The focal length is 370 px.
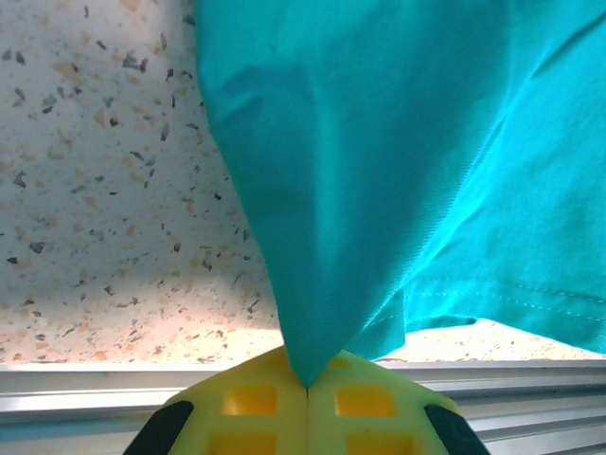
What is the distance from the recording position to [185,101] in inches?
3.77

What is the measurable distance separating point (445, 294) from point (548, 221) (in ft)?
0.179

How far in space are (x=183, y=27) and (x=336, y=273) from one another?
2.82 inches

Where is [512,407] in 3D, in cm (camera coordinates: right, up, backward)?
(12.7, -10.9, -22.1)

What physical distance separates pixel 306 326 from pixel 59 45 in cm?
8.5

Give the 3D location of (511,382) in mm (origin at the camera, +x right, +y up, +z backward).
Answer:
(121, -90, -211)

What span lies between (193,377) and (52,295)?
0.177 ft

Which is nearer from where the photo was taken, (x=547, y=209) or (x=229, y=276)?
(x=229, y=276)

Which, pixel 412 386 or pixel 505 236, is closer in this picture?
pixel 412 386

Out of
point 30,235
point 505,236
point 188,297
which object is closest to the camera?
point 30,235

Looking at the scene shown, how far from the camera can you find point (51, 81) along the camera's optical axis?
8.4cm

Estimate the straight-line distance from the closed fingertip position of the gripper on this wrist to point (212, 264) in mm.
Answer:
43

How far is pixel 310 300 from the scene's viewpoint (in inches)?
3.47

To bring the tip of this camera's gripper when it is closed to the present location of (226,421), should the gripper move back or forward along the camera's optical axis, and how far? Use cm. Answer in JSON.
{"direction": "back", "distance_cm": 3.4}

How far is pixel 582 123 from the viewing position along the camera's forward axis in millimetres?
139

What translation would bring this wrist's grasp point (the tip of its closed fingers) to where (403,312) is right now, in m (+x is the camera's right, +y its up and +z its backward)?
(0.037, 0.002, -0.047)

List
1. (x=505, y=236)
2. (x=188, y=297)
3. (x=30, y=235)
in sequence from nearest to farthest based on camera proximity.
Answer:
(x=30, y=235)
(x=188, y=297)
(x=505, y=236)

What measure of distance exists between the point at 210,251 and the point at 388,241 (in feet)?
0.174

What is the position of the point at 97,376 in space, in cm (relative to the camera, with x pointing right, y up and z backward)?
(-6.6, -4.8, -11.6)

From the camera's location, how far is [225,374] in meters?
0.073

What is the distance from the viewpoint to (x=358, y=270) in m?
0.094

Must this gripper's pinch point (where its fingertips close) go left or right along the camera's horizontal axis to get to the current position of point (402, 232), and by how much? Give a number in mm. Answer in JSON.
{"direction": "right", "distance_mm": 25}

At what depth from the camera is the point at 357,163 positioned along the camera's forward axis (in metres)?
0.103

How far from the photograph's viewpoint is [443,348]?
174 millimetres

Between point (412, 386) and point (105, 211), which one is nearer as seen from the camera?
point (412, 386)

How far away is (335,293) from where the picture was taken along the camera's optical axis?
0.090 m

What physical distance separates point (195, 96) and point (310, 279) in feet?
0.184
